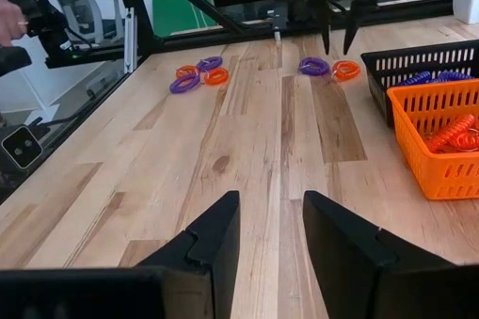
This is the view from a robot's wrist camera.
distance, fingertips to the orange spring keychain @ <345, 70>: 427 millimeters
left/right shift for the purple spring keychain @ <313, 68>: 99 millimeters right
distance from camera to the purple spring keychain @ <313, 68>: 495 millimeters
